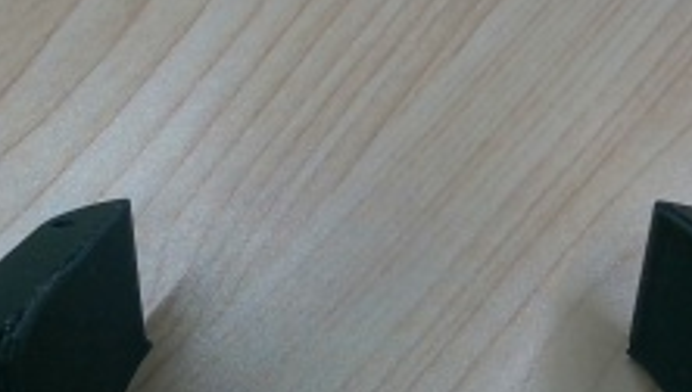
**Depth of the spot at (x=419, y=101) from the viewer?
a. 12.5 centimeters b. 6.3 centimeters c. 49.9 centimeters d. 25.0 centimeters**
a

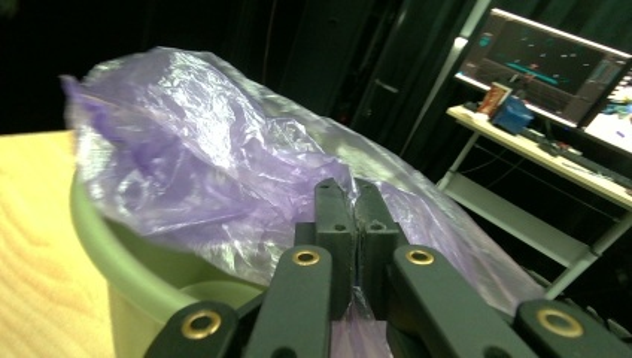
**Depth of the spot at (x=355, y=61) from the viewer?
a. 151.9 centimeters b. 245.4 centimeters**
a

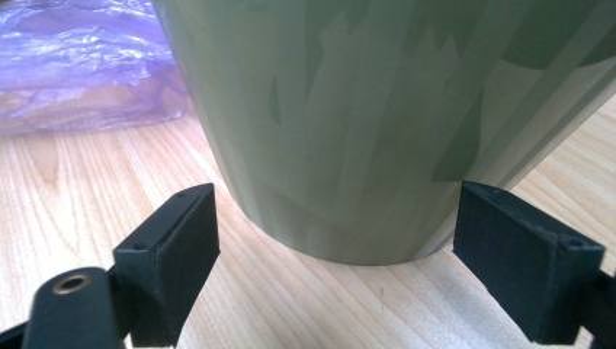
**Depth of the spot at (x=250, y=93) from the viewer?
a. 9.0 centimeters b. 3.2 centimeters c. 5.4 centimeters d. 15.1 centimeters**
a

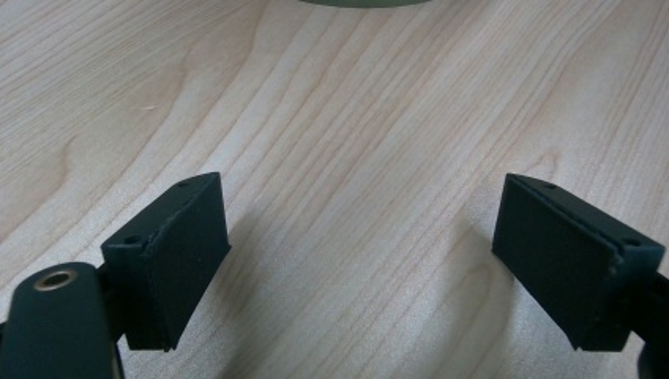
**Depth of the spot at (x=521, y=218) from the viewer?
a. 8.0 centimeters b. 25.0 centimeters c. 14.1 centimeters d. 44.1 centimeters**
a

